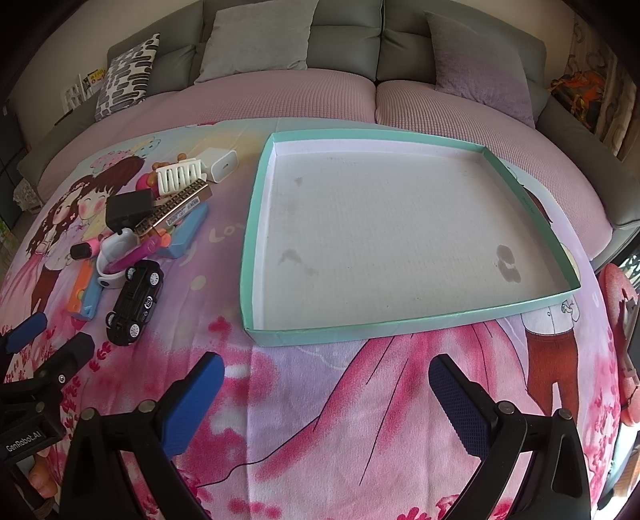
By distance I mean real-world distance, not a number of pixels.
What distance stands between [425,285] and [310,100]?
448mm

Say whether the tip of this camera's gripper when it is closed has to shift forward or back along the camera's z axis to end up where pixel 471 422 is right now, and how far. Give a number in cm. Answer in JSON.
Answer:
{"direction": "back", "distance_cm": 6.4}

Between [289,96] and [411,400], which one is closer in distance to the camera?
[411,400]

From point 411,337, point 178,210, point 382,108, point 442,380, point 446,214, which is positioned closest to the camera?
point 442,380

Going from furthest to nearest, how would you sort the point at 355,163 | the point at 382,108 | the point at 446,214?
the point at 382,108 → the point at 355,163 → the point at 446,214

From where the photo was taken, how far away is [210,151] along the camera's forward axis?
0.241 metres

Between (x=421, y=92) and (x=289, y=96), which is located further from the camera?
(x=421, y=92)

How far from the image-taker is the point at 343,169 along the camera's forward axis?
0.801ft

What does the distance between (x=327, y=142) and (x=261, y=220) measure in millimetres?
136

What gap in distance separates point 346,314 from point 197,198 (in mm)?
165

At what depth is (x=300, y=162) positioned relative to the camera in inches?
9.93

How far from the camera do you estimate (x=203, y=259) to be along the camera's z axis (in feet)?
0.623

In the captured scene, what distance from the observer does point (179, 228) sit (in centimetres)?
18.9

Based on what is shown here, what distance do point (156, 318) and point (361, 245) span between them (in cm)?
17.5

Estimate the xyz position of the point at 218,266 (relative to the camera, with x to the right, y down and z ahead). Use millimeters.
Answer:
(-85, -13, 186)

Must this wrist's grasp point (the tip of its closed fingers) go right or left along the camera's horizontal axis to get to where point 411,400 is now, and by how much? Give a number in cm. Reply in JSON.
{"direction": "right", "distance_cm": 5.3}

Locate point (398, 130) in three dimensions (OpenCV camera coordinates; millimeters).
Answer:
(115, -235, 315)

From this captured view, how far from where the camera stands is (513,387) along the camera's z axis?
13.0 cm

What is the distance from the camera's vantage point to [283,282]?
17.6 cm

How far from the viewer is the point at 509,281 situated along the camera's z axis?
0.570 feet

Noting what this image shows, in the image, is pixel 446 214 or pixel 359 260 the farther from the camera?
pixel 446 214

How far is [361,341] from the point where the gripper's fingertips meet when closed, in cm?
3.6

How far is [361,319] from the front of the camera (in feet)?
0.530

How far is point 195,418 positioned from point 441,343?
6.03 inches

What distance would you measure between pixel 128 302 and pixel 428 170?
1.074 ft

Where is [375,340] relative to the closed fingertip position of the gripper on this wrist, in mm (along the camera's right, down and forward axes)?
(33, 1, 28)

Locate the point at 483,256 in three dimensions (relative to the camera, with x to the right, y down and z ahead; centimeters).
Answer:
(14.1, -2.3, 18.6)
